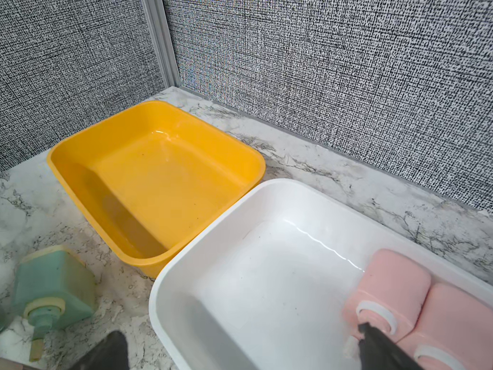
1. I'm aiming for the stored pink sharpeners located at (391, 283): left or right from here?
Right
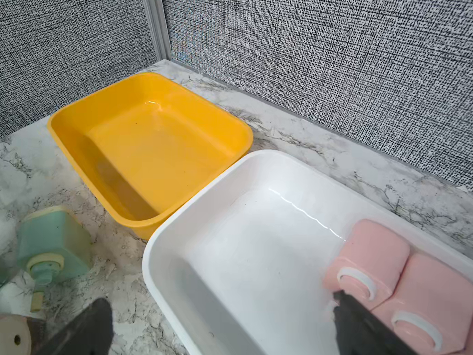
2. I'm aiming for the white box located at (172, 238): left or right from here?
Left
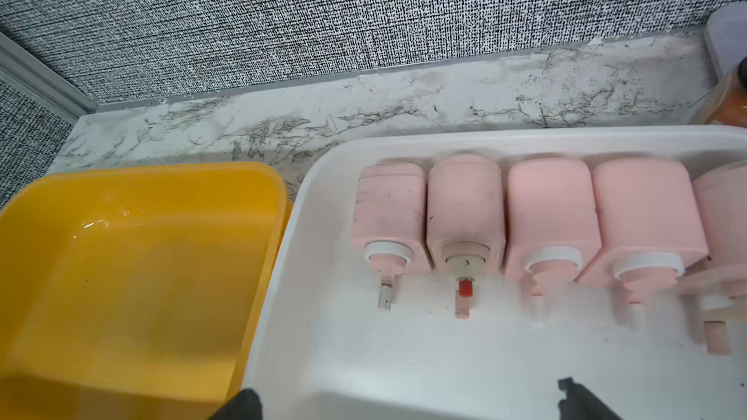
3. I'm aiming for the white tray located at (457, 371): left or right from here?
Right
